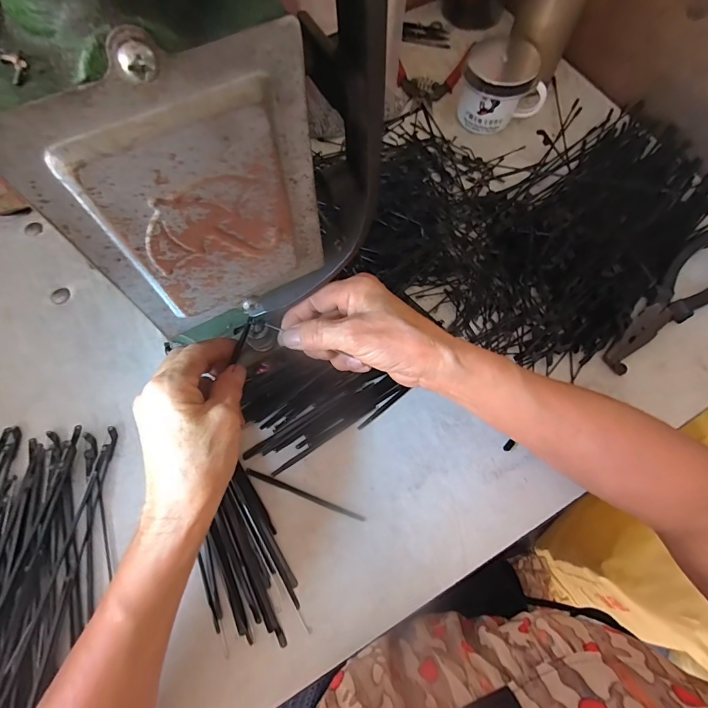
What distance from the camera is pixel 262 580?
288mm

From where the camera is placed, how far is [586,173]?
40.8cm

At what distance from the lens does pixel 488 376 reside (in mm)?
255

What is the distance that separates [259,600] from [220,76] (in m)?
0.307

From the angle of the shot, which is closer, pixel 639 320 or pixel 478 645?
pixel 478 645

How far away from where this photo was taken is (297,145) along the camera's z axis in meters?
0.145

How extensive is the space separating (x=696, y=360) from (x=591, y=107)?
313mm

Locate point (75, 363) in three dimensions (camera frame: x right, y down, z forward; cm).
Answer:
(-24.9, 0.8, 35.8)

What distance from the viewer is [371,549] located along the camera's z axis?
30.1 centimetres

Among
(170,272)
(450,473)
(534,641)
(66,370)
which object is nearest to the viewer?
(170,272)

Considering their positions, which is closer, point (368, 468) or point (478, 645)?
point (478, 645)

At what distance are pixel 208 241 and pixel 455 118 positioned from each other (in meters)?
0.417

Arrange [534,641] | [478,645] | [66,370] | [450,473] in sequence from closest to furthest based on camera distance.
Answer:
1. [534,641]
2. [478,645]
3. [450,473]
4. [66,370]

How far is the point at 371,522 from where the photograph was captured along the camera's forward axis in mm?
308

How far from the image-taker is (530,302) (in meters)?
0.370

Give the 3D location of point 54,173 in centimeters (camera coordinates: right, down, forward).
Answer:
(-8.2, -5.0, 11.0)

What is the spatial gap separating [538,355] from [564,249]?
10.6 cm

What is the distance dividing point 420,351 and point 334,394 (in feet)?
0.353

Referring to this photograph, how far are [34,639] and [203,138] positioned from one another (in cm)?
34.1

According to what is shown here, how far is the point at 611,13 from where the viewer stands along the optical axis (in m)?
0.433

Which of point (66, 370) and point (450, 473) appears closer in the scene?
point (450, 473)

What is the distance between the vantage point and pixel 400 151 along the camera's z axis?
439 mm

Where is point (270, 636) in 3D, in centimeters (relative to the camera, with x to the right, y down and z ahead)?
(-5.8, 19.6, 27.7)
